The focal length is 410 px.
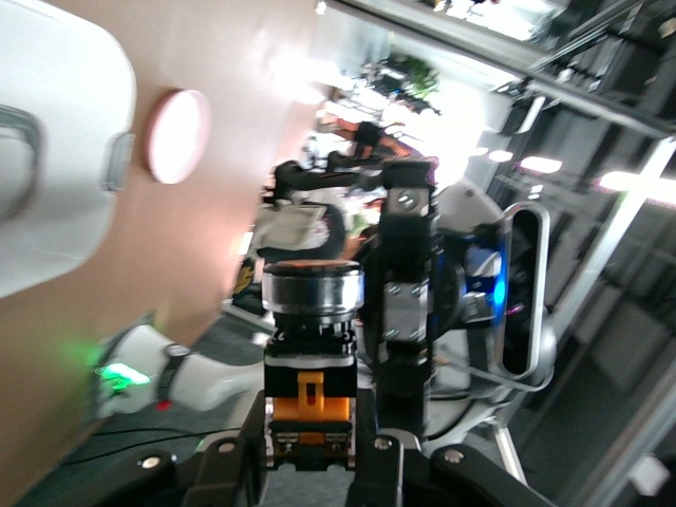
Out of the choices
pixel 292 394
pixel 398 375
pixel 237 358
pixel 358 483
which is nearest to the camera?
pixel 358 483

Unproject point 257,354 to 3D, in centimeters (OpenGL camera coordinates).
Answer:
(-32.3, -36.9, -156.3)

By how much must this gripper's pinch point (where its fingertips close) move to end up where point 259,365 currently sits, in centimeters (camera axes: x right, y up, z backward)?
(-18.3, -19.2, -79.8)

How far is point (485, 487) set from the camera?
0.096 meters

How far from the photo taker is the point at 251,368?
3.122 feet

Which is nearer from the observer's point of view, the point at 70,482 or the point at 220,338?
the point at 70,482

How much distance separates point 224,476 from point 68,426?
0.959m

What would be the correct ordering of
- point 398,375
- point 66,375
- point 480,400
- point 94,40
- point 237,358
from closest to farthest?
point 398,375 < point 94,40 < point 480,400 < point 66,375 < point 237,358

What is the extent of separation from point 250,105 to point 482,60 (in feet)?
2.430

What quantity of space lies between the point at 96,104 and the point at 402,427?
377mm

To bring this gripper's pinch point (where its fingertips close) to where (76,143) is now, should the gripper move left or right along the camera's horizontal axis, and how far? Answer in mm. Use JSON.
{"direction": "left", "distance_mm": 230}

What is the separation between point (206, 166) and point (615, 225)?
1.302 metres

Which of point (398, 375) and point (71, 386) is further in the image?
point (71, 386)

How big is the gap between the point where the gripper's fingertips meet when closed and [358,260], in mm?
115

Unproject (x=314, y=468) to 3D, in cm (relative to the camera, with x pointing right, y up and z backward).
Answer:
(-0.9, -6.7, -12.9)

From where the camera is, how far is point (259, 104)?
3.815 feet

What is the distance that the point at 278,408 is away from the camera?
129mm

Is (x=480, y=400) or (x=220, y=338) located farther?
(x=220, y=338)

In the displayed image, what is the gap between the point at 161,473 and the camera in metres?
0.105

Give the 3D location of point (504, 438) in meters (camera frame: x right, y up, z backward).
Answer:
(0.582, -0.647, -1.453)

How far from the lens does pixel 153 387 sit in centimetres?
88.6

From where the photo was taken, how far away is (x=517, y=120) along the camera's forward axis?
1313 mm

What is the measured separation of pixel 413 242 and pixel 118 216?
0.660 m

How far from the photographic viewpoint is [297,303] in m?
0.128

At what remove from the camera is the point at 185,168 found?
87.5cm

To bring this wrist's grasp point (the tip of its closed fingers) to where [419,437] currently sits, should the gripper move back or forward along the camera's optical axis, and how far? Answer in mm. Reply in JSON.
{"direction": "forward", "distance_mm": 44}

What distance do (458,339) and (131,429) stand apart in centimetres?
95.9
